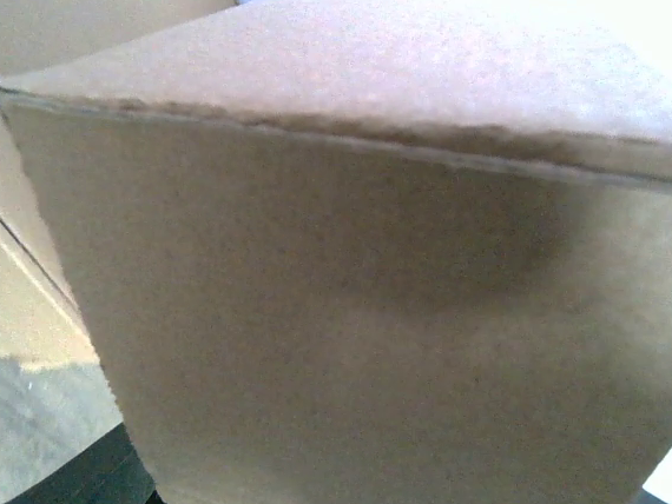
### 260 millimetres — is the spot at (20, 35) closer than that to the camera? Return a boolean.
true

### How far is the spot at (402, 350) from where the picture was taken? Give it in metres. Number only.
0.043

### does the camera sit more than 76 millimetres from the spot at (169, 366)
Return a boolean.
false

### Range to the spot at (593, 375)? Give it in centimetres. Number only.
4.1

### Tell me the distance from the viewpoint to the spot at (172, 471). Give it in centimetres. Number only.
6.6

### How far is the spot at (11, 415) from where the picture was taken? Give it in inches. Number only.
11.2

